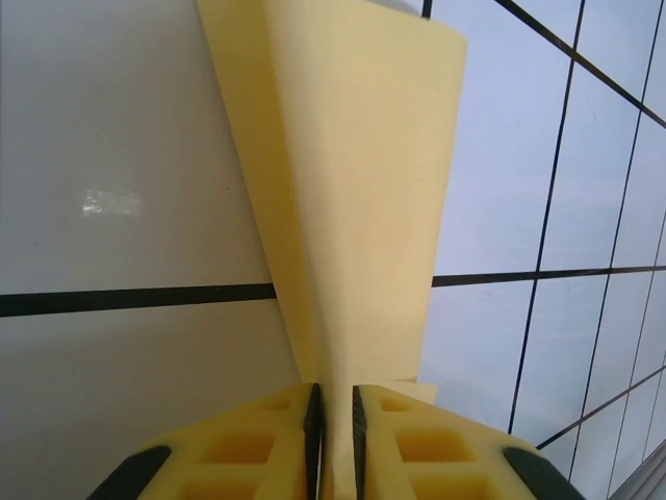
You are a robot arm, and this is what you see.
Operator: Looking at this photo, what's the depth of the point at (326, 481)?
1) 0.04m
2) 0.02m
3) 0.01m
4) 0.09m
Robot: 4
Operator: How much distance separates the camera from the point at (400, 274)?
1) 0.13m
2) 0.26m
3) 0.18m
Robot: 1
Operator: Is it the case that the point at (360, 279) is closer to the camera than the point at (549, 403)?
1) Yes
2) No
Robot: 1
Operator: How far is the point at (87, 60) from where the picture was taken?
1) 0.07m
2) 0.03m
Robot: 1
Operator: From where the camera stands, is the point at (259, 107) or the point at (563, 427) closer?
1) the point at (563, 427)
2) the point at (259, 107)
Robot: 2
